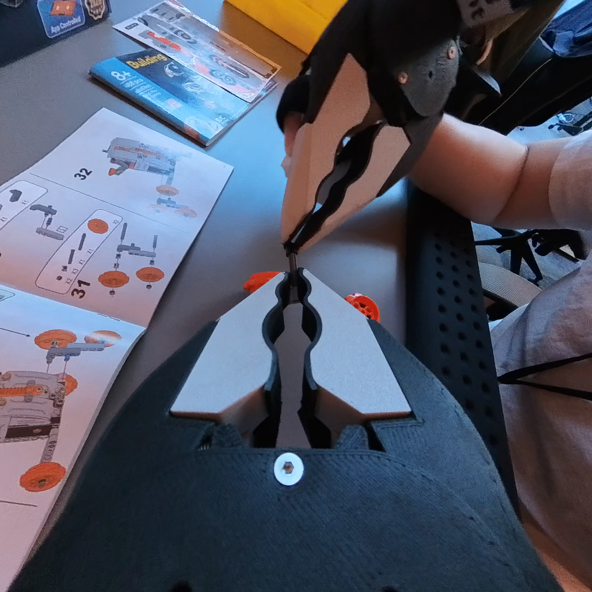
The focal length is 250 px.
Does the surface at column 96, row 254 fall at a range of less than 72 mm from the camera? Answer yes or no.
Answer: no
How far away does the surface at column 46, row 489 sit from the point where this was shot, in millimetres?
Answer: 121 mm
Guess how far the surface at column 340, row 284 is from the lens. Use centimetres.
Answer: 24.5 cm
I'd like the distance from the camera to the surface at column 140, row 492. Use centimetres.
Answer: 4.7 cm
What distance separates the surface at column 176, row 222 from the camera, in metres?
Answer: 0.207 m
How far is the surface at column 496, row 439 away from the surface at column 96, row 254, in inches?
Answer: 13.5 in
